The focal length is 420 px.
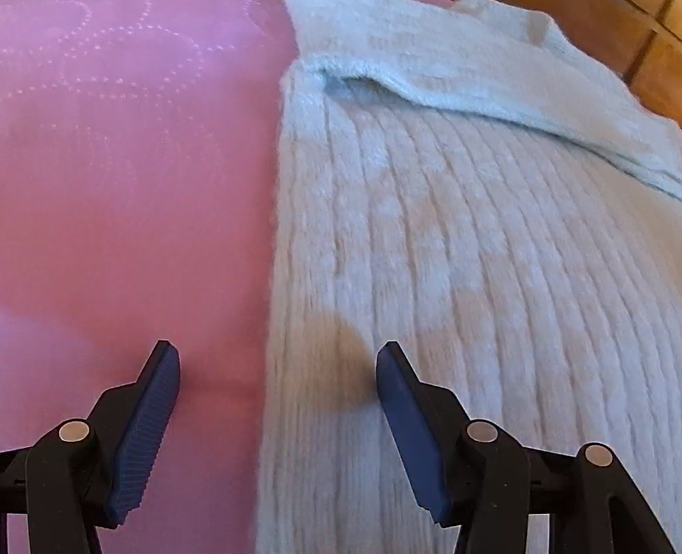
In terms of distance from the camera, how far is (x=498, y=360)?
0.156 meters

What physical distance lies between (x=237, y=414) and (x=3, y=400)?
8.4 centimetres

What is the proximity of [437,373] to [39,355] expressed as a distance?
14.3 centimetres

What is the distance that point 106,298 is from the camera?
0.137 metres

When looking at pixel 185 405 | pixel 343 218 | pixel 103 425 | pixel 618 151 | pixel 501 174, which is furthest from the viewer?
pixel 618 151

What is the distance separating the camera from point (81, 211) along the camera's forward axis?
156mm

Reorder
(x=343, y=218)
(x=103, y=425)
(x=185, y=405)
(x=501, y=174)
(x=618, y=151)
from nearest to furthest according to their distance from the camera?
(x=103, y=425), (x=185, y=405), (x=343, y=218), (x=501, y=174), (x=618, y=151)

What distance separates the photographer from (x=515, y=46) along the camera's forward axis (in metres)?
0.316

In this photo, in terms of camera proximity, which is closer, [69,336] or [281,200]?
[69,336]

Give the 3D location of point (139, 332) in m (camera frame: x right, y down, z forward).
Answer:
(-0.070, 0.020, 0.134)

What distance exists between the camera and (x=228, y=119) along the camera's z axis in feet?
0.690

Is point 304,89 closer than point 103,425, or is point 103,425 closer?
point 103,425

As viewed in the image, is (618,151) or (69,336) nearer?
(69,336)

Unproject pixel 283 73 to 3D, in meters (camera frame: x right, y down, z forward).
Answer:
(-0.034, -0.130, 0.245)

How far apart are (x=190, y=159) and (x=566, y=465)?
0.192 meters

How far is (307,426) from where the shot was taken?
128 mm

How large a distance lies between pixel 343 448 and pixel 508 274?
0.352 ft

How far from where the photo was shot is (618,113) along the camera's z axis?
0.322 m

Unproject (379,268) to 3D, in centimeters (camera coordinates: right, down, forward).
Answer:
(1.5, -0.3, 16.7)

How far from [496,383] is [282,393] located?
8.1 cm

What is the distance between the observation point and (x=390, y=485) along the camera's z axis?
0.123m

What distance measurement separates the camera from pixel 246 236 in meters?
0.167

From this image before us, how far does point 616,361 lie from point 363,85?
21.3 cm
